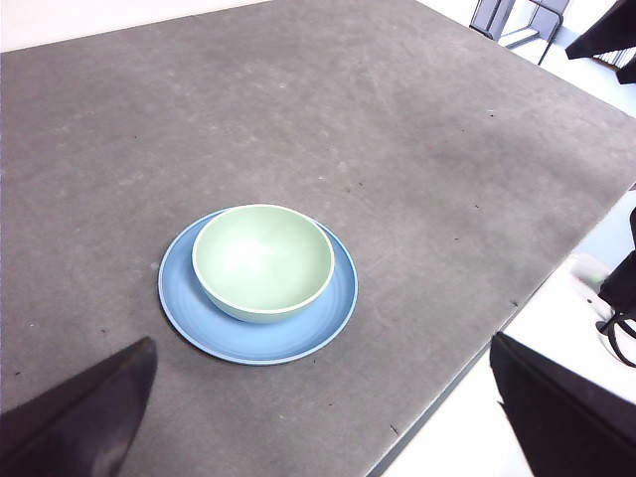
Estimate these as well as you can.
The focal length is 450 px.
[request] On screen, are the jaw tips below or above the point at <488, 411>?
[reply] Above.
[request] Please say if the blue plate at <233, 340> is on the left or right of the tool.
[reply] Left.
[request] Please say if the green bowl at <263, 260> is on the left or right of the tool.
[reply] Left.
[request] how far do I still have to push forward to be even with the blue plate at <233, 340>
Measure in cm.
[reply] 26.7 centimetres.
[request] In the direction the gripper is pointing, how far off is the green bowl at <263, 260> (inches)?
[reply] 14.2 inches.
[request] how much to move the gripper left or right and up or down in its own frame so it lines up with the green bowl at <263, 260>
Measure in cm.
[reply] Left by 7.0 centimetres, then down by 12.9 centimetres.
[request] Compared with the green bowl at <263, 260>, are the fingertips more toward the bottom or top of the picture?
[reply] Bottom.
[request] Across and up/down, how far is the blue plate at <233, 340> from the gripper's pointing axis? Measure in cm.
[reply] Left by 9.0 centimetres, then down by 17.2 centimetres.
